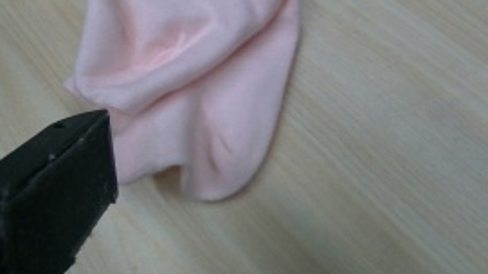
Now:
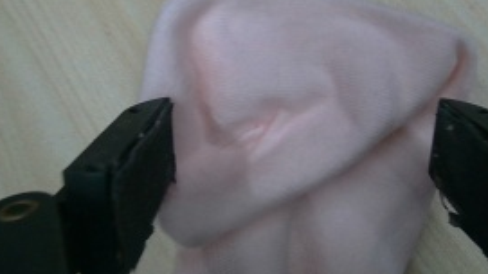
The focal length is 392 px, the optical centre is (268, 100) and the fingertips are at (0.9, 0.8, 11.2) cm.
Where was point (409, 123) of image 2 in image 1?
[266, 29]
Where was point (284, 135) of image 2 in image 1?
[185, 49]
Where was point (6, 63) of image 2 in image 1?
out of view
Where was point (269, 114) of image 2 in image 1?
[174, 38]
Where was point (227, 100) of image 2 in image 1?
[144, 27]
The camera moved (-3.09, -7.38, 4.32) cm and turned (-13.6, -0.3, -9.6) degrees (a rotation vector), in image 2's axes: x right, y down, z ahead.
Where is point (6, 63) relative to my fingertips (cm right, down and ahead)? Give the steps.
Same point in image 1: out of view, so can't triangulate
Depth ≈ 13.1 cm
Right of the camera = (x − centre x) × depth / focal length = (6 − 268) × 13.1 / 392 = -8.8 cm
Down from the camera = (y − centre y) × depth / focal length = (63 − 100) × 13.1 / 392 = -1.2 cm
From the fingertips = (right, down, depth) − fingertips = (-8.8, -1.2, 13.1) − (0.9, 0.8, 11.2) = (-9.7, -2.0, 1.9) cm
Would the fingertips close on that exact spot? no
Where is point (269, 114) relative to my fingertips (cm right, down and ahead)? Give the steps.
Same point in image 1: (174, 38)
Lens distortion: small
With the camera's turn undone = (174, 38) rotated by (13.6, 0.3, 9.6) degrees = (190, -79)
Parallax in y = -79 − 114 = -193 px
Pixels from centre = -79 − 100 = -179 px
Depth = (focal length × move down − pixels from centre × move ahead) / parallax = (392 × (-7.38) − (-179) × 4.32) / (-193) = (-2892.96 − (-773.28)) / (-193) = -2119.68 / (-193) = 11.0 cm
Right of the camera = (x − centre x) × depth / focal length = (269 − 268) × 11.0 / 392 = 0.0 cm
Down from the camera = (y − centre y) × depth / focal length = (114 − 100) × 11.0 / 392 = 0.4 cm
From the fingertips = (right, down, depth) − fingertips = (0.0, 0.4, 11.0) − (0.9, 0.8, 11.2) = (-0.9, -0.4, -0.2) cm
Would the fingertips close on that exact spot? yes
